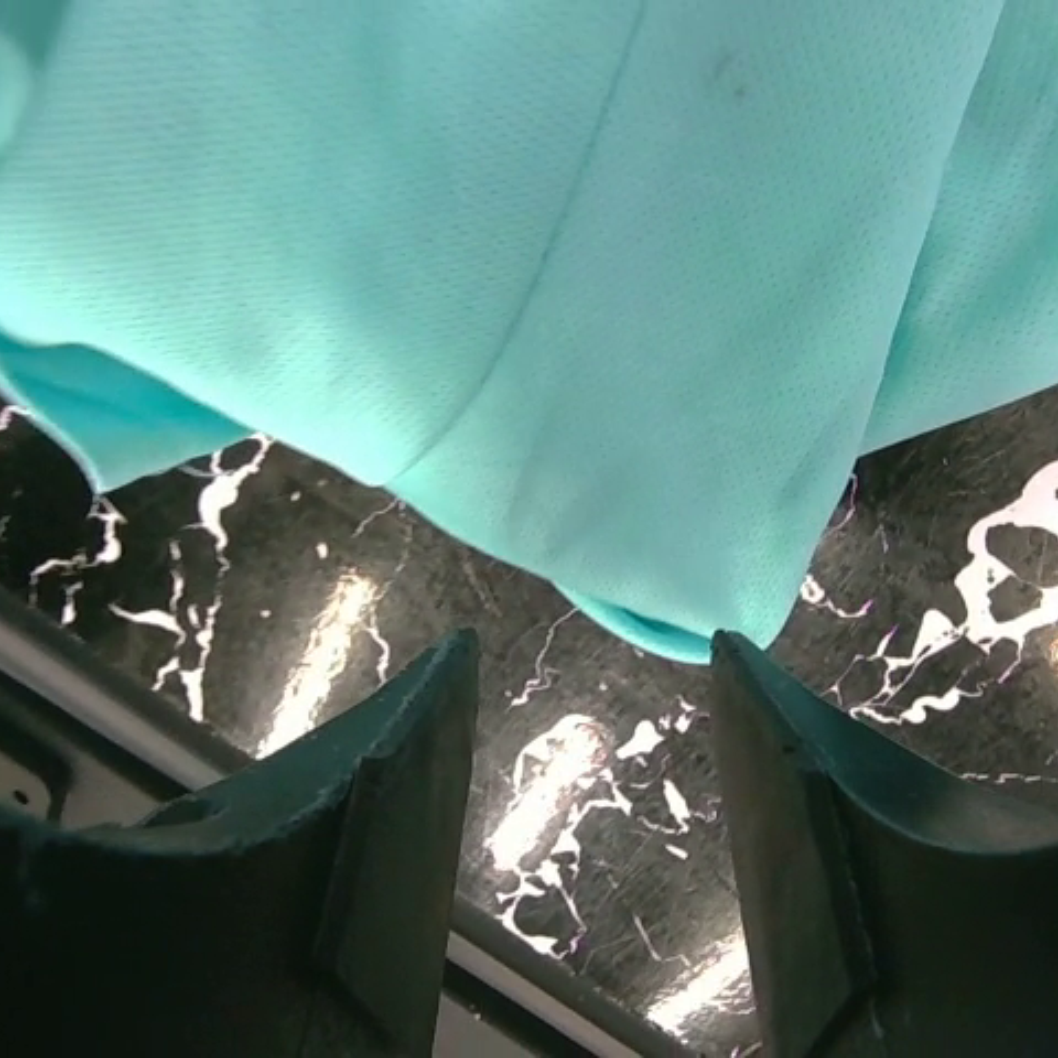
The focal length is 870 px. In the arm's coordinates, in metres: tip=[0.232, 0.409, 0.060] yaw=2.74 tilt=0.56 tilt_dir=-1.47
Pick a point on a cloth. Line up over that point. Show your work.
Cloth: pixel (594, 274)
Spot straight below the gripper: (654, 546)
Offset right in the picture ≈ 0.000 m
Offset up in the picture ≈ 0.062 m
Picture right, in the arm's axes = (cos(yaw), sin(yaw)) = (cos(2.74), sin(2.74)) = (-0.920, 0.391)
Picture up, in the arm's axes = (-sin(yaw), cos(yaw)) = (-0.391, -0.920)
Move = offset right · picture right + offset up · picture up = 0.000 · (-0.920, 0.391) + 0.062 · (-0.391, -0.920) = (-0.024, -0.057) m
New position = tip + move = (0.232, 0.409) + (-0.024, -0.057) = (0.208, 0.352) m
Length of the move = √((-0.024)² + (-0.057)²) = 0.062 m
Lined up before moving (within 0.02 m)? 0.062 ≥ 0.02, so no
